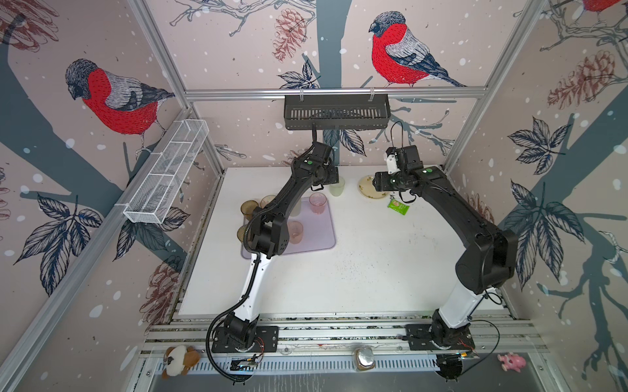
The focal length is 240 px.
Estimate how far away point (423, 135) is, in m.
1.14
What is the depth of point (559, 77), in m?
0.65
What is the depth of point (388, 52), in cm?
86.2
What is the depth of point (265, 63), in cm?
88.7
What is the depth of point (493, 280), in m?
0.49
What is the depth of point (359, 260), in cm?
91.3
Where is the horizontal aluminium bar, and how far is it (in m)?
(418, 91), 0.929 m
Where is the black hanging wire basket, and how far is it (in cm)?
(302, 112), 95.2 cm
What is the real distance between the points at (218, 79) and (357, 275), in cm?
91.8
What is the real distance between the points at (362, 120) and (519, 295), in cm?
86.9
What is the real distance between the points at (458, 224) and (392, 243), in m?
0.46
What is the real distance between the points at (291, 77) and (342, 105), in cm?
23.0
